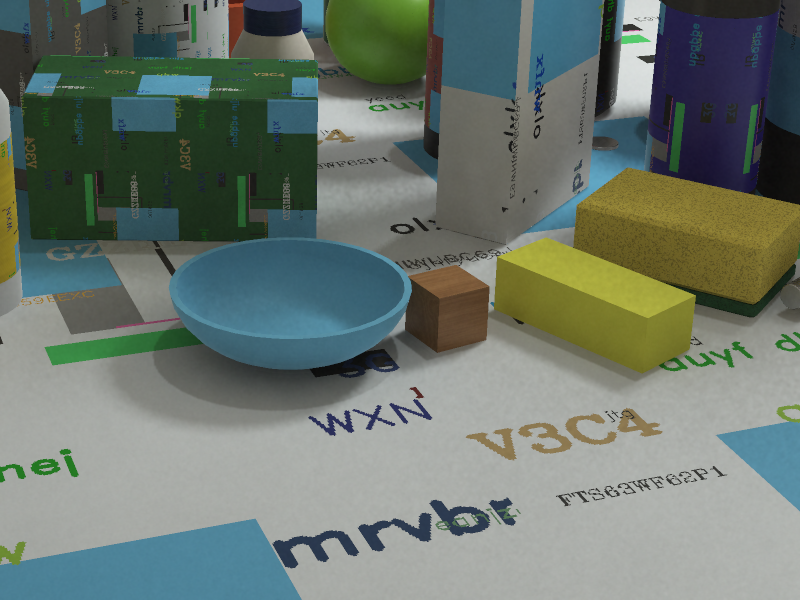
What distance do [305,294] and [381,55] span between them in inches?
11.64

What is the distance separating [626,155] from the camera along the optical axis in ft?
3.038

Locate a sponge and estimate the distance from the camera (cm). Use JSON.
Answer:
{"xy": [693, 237], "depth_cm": 74.1}

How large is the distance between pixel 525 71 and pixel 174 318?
7.85 inches

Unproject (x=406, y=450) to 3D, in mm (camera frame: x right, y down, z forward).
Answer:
(2, 56, 628)

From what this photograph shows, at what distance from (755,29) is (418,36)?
0.249 m

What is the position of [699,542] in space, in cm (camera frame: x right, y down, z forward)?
(10.3, 8.3, 57.8)

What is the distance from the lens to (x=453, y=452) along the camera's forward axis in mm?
628

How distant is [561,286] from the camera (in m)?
0.709

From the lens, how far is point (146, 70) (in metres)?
0.805

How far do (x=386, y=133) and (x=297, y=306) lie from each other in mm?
241

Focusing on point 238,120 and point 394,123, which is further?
point 394,123

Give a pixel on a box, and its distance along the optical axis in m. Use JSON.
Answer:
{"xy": [171, 148], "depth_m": 0.779}

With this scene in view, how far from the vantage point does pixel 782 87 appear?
847 millimetres

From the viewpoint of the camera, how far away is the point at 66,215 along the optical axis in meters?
0.790

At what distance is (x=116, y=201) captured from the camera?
2.587 ft

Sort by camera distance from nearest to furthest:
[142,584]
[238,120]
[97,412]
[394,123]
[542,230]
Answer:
[142,584] < [97,412] < [238,120] < [542,230] < [394,123]

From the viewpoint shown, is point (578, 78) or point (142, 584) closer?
point (142, 584)

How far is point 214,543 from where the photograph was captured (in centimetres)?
56.8
